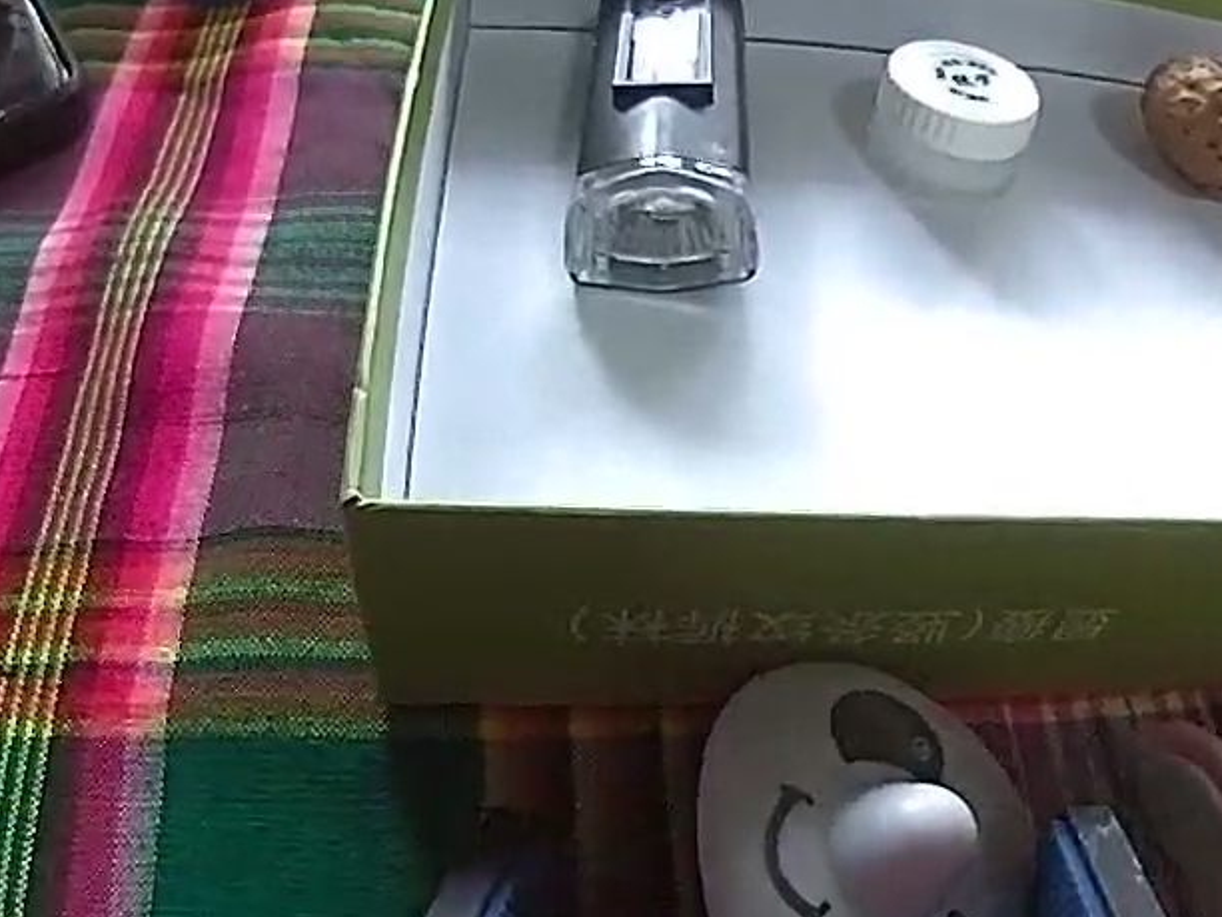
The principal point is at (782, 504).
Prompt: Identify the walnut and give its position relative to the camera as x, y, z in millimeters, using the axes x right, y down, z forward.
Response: (77, -73, 205)

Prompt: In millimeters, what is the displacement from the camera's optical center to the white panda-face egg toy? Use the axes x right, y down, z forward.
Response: (7, 34, 108)

